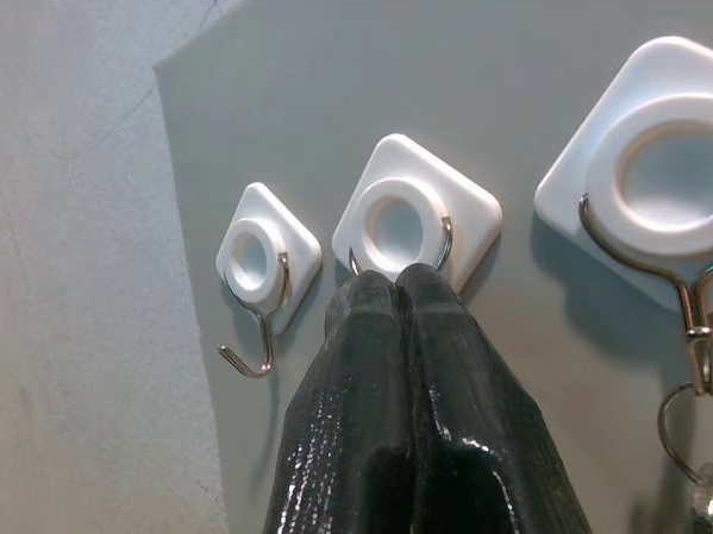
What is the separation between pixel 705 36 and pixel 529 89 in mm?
33

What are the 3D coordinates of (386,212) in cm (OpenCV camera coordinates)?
(0.8, -1.5, 13.3)

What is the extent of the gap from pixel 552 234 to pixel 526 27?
4.7 cm

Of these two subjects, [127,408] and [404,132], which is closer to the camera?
[404,132]

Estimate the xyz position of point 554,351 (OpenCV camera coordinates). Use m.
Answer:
(0.046, 0.020, 0.113)

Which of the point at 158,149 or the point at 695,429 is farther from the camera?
the point at 158,149

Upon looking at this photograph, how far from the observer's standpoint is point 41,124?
0.310 m

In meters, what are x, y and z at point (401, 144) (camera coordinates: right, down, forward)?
(0.012, -0.033, 0.131)

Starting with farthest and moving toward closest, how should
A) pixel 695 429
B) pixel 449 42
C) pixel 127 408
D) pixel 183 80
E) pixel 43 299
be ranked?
pixel 43 299
pixel 127 408
pixel 183 80
pixel 449 42
pixel 695 429

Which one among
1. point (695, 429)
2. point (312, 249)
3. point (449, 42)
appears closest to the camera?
point (695, 429)

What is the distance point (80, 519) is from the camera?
0.310 metres

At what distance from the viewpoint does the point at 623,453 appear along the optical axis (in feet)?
0.345

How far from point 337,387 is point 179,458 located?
0.201m

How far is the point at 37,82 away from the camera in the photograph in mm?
309

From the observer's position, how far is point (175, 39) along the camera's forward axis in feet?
0.678

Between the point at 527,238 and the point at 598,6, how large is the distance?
5.0 cm

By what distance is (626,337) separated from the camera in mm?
103

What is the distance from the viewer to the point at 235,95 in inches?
7.06

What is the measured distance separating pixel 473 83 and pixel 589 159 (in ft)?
0.119

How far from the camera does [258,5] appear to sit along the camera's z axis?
0.550 feet

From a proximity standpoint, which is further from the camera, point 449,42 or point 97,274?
point 97,274

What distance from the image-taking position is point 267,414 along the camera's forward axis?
18.5 centimetres

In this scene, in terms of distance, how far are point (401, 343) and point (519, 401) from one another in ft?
0.060
